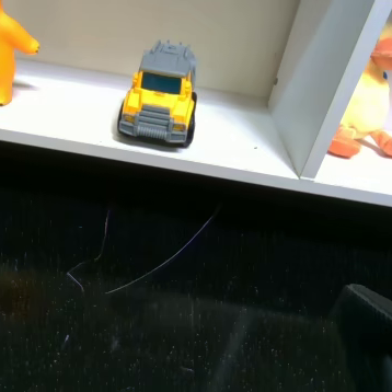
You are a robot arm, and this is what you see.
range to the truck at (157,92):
0.29 m
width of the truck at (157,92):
0.05 m
